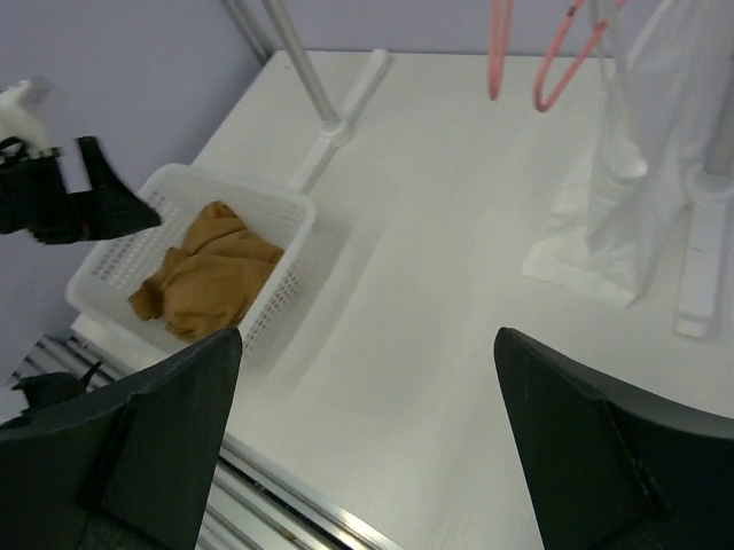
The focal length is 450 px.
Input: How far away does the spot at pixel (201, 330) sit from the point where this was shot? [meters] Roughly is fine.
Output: Estimated at 0.62 m.
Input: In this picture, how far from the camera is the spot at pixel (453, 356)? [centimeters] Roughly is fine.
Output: That's 52 cm.
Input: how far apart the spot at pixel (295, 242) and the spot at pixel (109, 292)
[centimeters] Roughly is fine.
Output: My estimate is 36 cm.
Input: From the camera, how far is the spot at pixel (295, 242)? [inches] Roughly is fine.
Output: Its depth is about 21 in.
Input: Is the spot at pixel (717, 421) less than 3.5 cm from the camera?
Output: No
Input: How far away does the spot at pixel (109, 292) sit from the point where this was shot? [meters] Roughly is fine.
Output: The spot at pixel (109, 292) sits about 0.69 m away.
